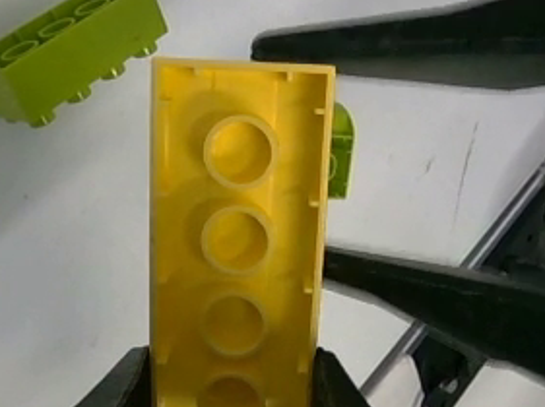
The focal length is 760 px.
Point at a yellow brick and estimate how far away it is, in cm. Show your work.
Position in the image: (241, 128)
Opposite edges: (151, 304), (316, 309)
Apparent span = sqrt((316 - 151)^2 + (309 - 304)^2) = 165 px
True span: about 2.9 cm
Distance from the camera = focal length * true span / apparent span = 760 * 2.9 / 165 = 13.4 cm
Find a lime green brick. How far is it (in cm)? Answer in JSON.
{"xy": [43, 66], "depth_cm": 23.3}
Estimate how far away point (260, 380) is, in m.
0.136
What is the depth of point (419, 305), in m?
0.138
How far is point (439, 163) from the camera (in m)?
0.469
